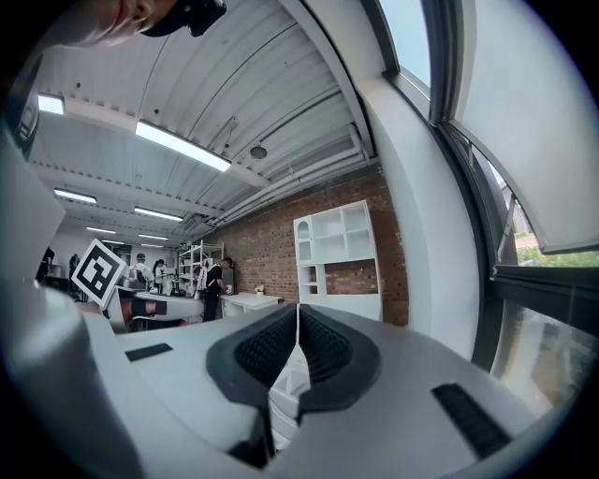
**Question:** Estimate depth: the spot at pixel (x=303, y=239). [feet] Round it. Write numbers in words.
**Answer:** six feet

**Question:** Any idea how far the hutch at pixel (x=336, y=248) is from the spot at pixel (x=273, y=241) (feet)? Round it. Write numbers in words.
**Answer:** four feet

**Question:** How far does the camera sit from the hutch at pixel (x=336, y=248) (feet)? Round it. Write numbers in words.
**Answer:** six feet

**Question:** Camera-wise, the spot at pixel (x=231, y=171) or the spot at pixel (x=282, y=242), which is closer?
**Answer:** the spot at pixel (x=231, y=171)

